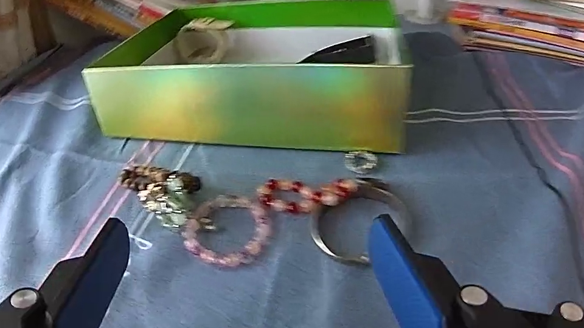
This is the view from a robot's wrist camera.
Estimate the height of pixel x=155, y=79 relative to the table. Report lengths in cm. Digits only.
6.1
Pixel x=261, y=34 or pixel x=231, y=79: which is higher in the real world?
pixel x=231, y=79
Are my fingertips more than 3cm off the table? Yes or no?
yes
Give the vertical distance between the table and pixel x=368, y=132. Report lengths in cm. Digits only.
1.9
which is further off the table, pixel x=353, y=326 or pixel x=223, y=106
pixel x=223, y=106
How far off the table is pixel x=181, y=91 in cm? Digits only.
5.1
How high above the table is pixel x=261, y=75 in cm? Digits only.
6.3
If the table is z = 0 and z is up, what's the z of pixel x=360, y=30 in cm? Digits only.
3.1
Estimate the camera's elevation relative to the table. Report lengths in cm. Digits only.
17.5
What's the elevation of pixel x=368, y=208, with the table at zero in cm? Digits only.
0.0
